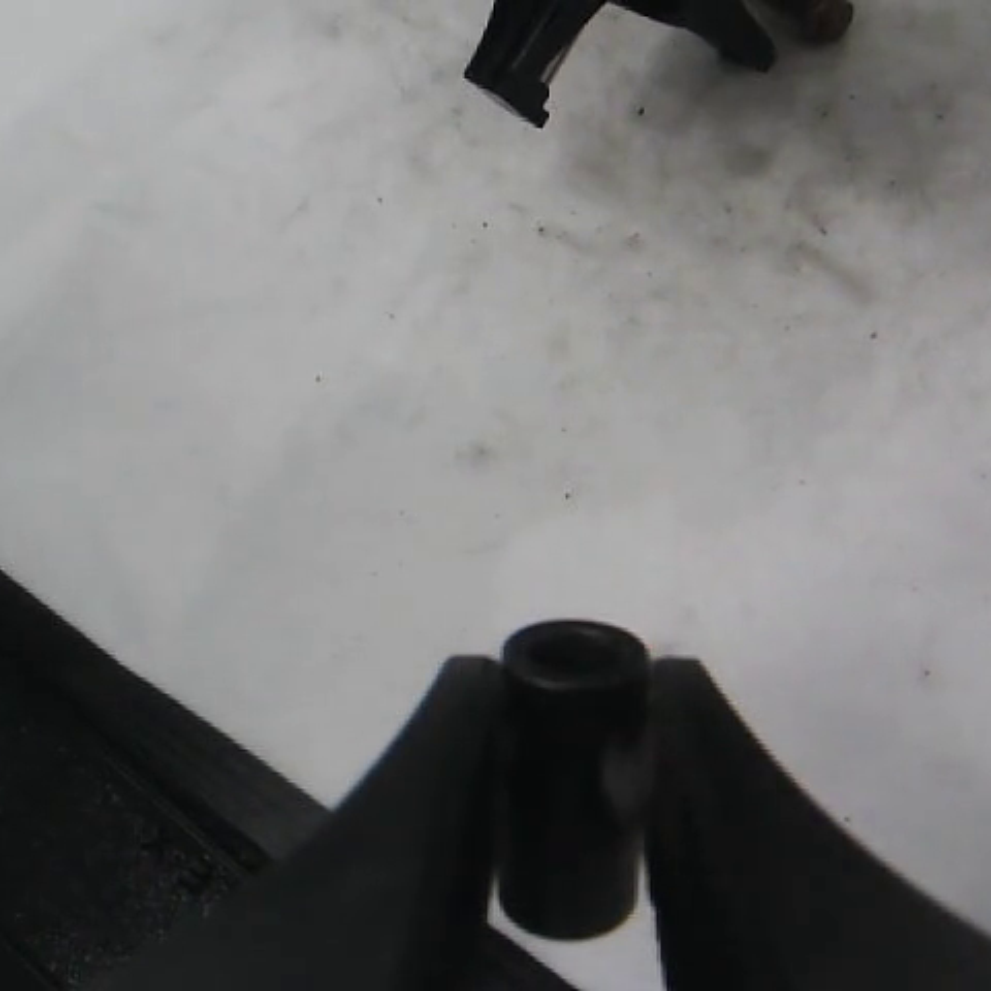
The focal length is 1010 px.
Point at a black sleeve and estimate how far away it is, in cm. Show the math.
Location: (574, 775)
Endpoints: (577, 620), (577, 940)
Size in pixels = 940 - 620 = 320 px
Real size: about 3.5 cm
Distance from the camera = focal length * real size / size in pixels = 1010 * 3.5 / 320 = 11.0 cm
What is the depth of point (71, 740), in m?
0.347
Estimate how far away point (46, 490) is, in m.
0.369
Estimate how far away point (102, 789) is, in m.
0.340
